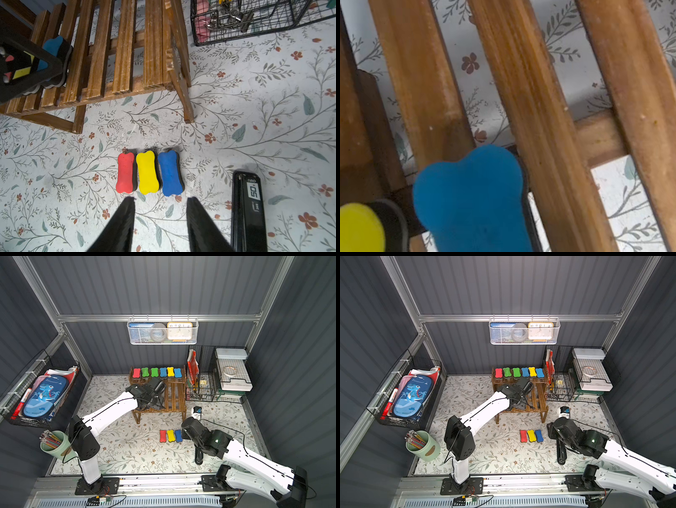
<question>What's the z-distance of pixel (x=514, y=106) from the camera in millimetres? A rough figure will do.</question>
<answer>122</answer>
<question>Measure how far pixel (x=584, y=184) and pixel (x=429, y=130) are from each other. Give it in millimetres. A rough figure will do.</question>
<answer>63</answer>
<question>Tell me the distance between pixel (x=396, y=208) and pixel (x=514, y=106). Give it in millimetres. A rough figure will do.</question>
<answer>57</answer>
